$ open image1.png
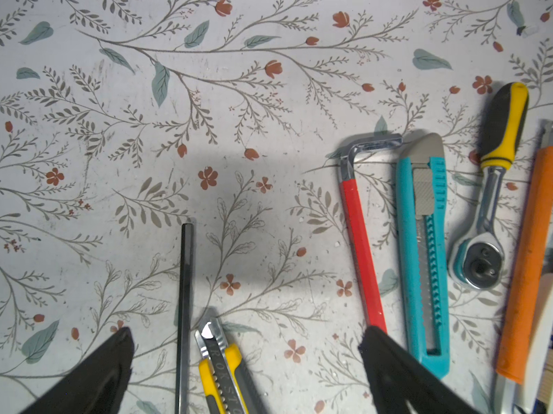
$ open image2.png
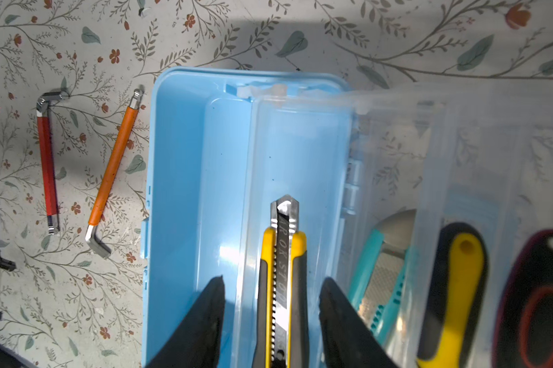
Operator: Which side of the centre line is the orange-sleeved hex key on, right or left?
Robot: left
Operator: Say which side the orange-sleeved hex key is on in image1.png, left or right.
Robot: right
